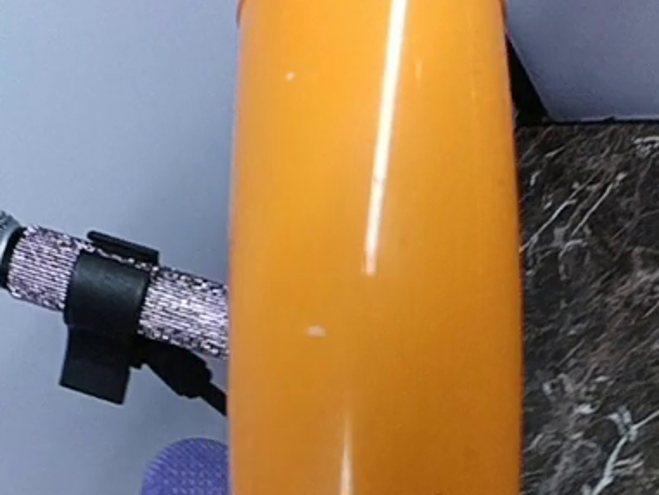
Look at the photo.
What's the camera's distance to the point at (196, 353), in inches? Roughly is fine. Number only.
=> 13
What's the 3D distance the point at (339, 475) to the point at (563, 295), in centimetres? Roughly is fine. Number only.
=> 53
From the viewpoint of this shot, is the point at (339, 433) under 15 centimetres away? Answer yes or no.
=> yes
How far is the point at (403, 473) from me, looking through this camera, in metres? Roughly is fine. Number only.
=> 0.06
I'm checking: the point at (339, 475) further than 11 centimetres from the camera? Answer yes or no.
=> no
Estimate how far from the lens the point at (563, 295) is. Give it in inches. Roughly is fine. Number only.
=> 21
